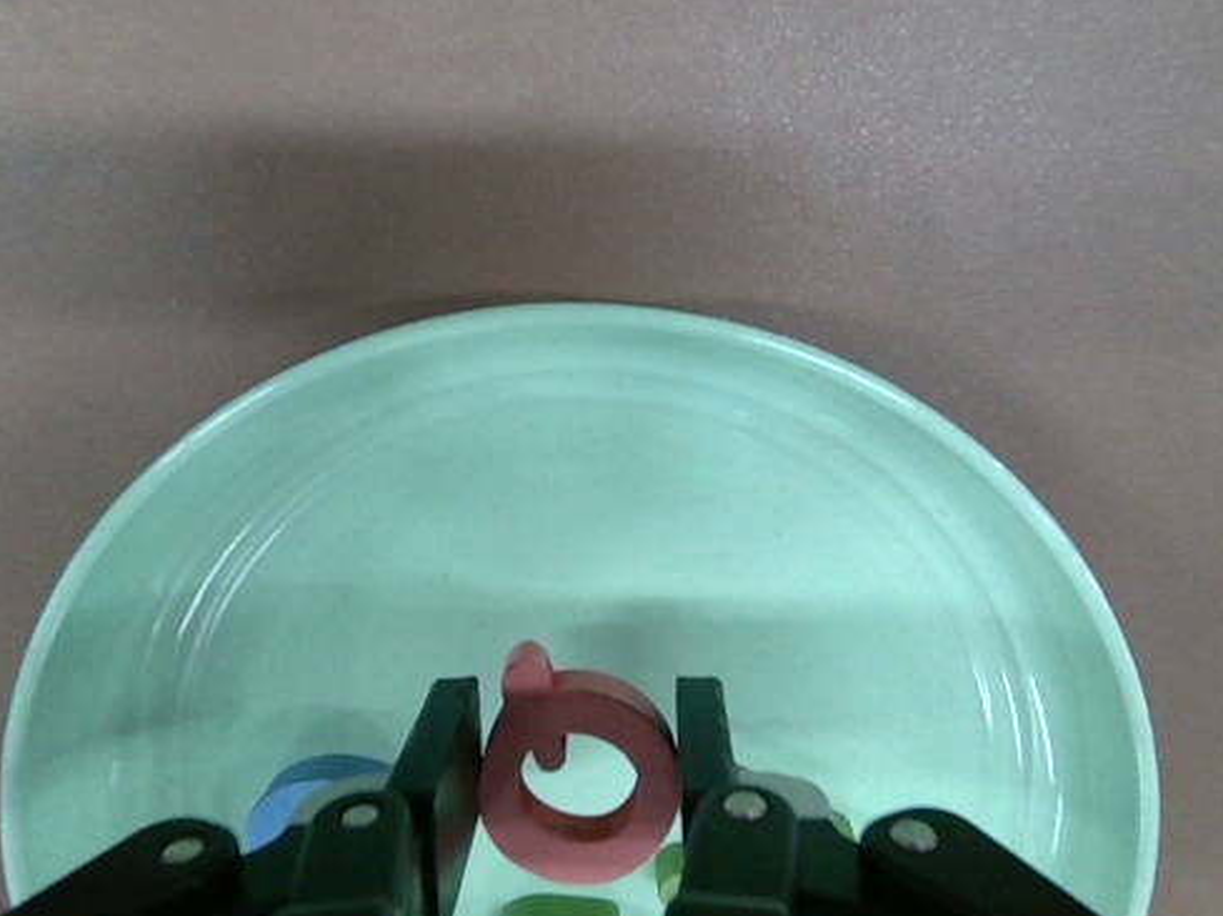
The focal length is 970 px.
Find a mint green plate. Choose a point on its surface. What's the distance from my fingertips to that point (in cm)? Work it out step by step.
Where the fingertips would meet: at (574, 729), depth ~ 16.4 cm
Mint green plate: at (664, 496), depth ~ 17.5 cm
Ahead = object depth - fingertip depth = 17.5 - 16.4 = 1.1 cm
Right of the fingertips ~ 1.5 cm
Down from the fingertips ~ -3.8 cm
Distance = sqrt(ahead**2 + right**2 + down**2) = sqrt(1.1**2 + 1.5**2 + (-3.8)**2) = 4.2 cm
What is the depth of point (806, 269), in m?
0.169
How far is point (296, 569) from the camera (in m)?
0.177
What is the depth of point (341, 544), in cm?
17.6
